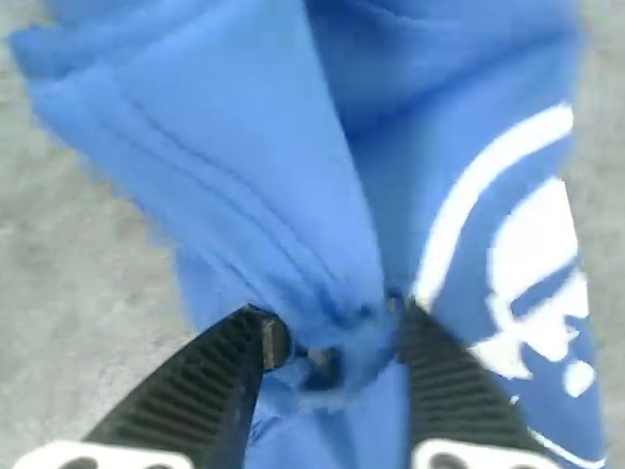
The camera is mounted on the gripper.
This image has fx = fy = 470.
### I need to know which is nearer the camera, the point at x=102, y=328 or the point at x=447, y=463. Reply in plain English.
That's the point at x=447, y=463.

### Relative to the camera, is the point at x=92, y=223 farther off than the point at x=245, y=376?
Yes.

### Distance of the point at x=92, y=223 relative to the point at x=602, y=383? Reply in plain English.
Estimated: 179 mm.

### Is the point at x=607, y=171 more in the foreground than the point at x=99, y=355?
Yes.

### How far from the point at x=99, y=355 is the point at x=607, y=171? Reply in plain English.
I'd say 172 mm.

